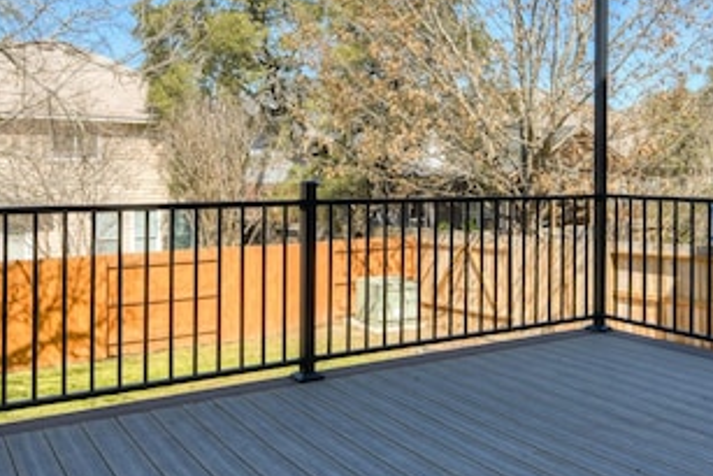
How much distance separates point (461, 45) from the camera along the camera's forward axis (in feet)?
28.7

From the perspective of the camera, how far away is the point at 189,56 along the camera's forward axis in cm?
709

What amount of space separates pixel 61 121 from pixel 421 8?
4233 mm

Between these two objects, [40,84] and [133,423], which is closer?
[133,423]

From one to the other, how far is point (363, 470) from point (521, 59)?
254 inches

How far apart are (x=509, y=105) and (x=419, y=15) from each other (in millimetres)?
1438

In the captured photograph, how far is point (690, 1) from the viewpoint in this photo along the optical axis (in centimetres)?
799

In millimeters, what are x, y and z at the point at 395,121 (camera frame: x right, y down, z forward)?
(487, -1411, 9161)

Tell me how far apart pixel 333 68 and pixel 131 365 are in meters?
4.17

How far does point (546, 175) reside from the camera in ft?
27.7

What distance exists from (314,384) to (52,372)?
19.3ft

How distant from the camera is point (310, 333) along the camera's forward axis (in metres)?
3.57

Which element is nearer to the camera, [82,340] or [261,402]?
[261,402]

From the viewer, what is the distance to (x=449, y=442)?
9.22 ft

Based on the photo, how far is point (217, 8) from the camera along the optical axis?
589 inches

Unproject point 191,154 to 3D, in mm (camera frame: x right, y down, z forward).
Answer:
(-2850, -1494, 13584)

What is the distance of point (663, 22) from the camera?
8.04 metres

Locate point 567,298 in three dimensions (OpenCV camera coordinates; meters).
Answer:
(1.99, 0.55, 7.16)

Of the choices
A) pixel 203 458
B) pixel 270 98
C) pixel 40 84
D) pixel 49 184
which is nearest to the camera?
pixel 203 458

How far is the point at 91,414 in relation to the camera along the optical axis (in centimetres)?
313

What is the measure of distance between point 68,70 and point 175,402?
3793mm

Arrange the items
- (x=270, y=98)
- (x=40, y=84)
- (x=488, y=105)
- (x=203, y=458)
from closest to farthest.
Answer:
(x=203, y=458) < (x=40, y=84) < (x=488, y=105) < (x=270, y=98)

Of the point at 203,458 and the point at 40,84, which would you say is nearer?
the point at 203,458
